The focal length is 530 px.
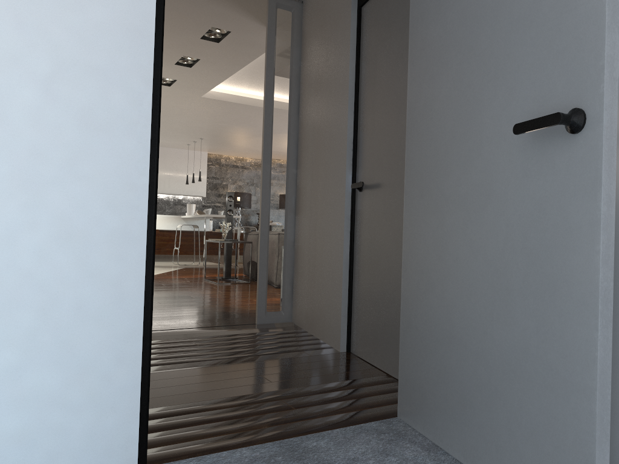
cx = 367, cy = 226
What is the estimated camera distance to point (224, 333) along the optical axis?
3.55m

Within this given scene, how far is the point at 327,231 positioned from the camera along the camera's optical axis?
11.1 ft

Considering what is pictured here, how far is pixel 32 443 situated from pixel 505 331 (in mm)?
1239

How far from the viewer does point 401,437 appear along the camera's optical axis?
5.94ft

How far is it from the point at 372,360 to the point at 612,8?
6.84 feet

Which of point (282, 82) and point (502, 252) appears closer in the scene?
point (502, 252)

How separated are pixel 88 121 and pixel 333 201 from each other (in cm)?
199

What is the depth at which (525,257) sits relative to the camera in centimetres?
138

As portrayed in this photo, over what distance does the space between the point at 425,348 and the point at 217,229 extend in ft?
35.5

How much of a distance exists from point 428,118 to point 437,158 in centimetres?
16

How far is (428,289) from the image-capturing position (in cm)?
183

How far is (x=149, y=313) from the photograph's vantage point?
1496 millimetres

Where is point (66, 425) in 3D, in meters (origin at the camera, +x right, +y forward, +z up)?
(-0.77, 1.36, -0.51)

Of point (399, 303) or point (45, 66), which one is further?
point (399, 303)

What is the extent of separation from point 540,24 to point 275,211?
2954mm

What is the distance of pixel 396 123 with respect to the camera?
2654mm

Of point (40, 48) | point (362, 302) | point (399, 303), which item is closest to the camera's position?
point (40, 48)

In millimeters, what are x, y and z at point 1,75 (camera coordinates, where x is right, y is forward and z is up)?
(-885, 1284, 366)

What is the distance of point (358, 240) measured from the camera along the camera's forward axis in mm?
3047

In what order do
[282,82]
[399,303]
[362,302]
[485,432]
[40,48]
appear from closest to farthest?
[40,48]
[485,432]
[399,303]
[362,302]
[282,82]

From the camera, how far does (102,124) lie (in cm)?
141

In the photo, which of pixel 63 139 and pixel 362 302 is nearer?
pixel 63 139

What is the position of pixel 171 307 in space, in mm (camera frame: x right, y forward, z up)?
(-1724, 4661, -711)
